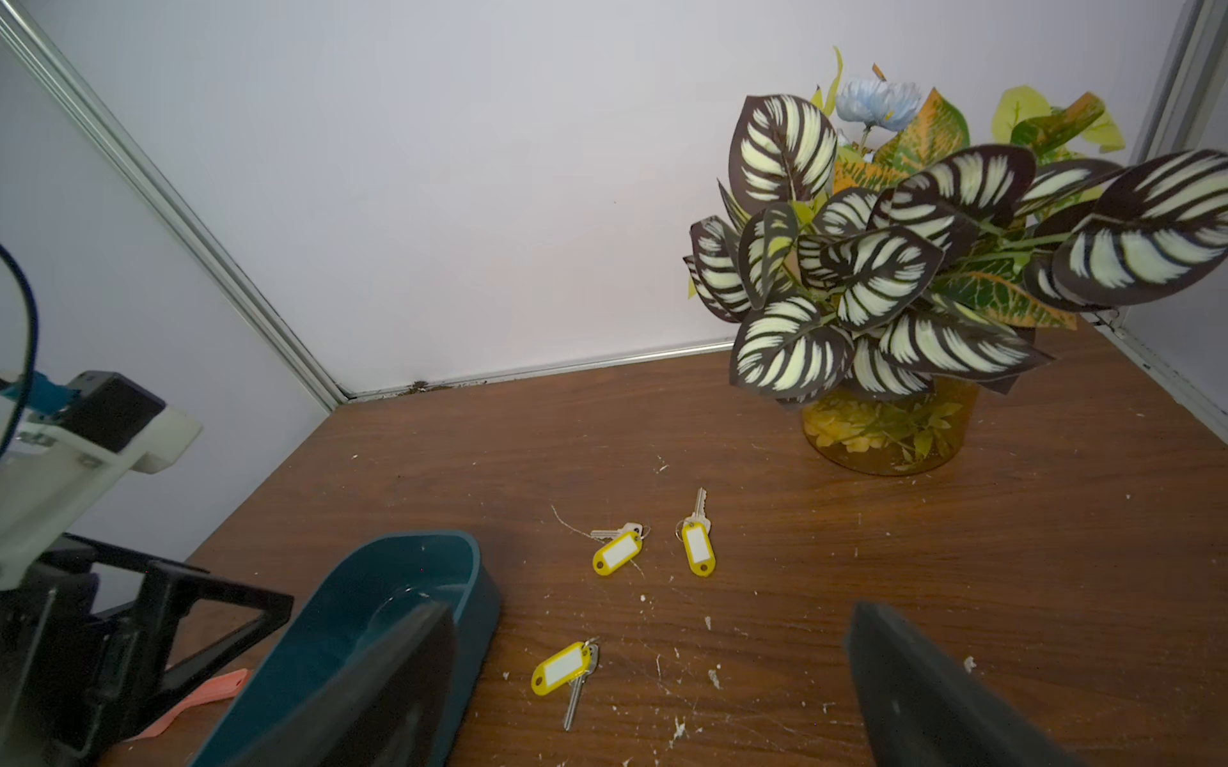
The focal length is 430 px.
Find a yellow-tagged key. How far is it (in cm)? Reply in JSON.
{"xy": [565, 666], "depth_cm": 33.6}
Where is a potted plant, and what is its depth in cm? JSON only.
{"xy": [889, 264], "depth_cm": 19.8}
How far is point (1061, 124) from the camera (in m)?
0.230
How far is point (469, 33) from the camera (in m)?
0.469
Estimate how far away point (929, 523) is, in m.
0.343
